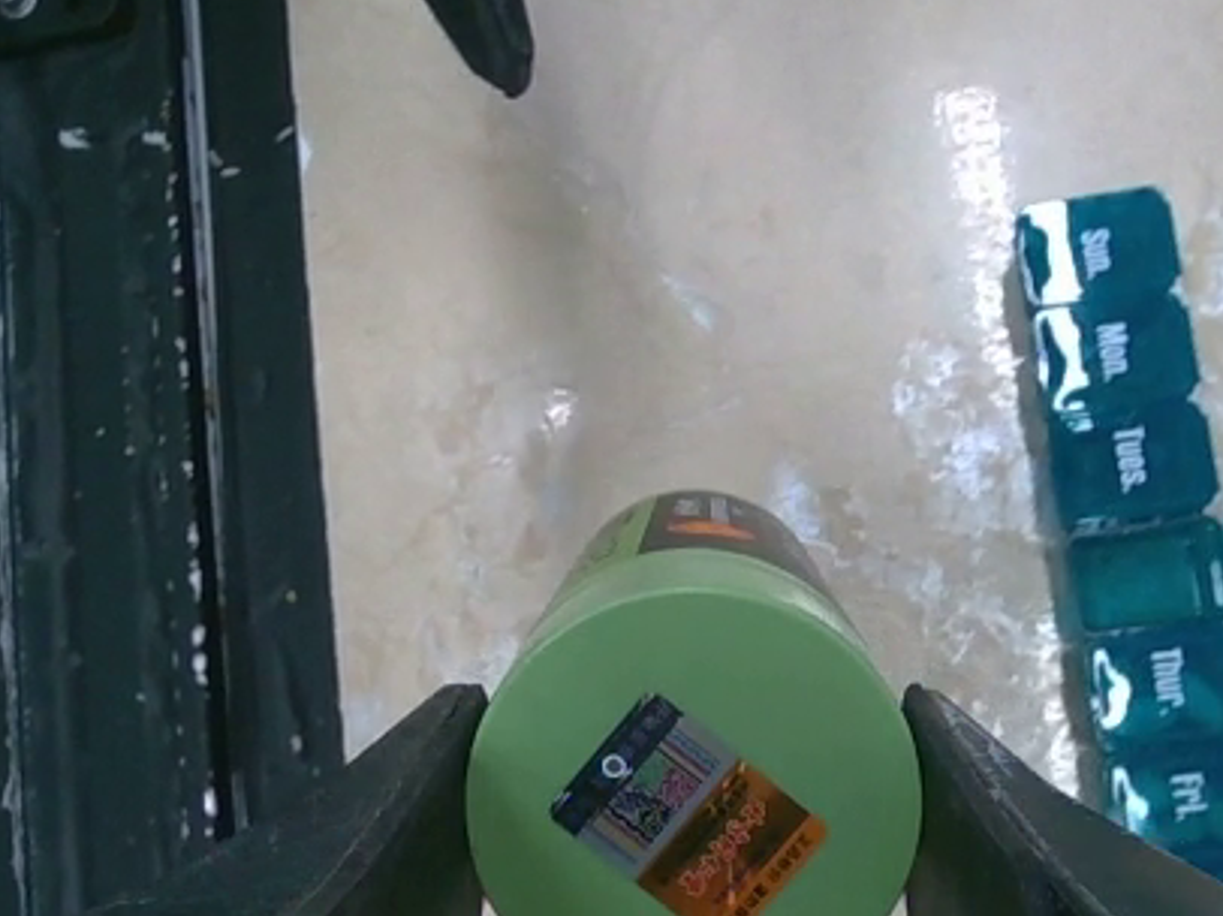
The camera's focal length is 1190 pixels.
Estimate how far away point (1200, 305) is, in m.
0.324
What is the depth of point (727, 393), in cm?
34.3
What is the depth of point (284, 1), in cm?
38.3
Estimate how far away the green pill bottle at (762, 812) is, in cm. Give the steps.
Physical span ~ 4.8 cm
Edge pixels: (521, 651), (897, 902)
Span in pixels = sqrt((897 - 521)**2 + (902 - 651)**2) = 452 px
Distance from the camera = focal length * physical span / span in pixels = 1190 * 4.8 / 452 = 12.6 cm
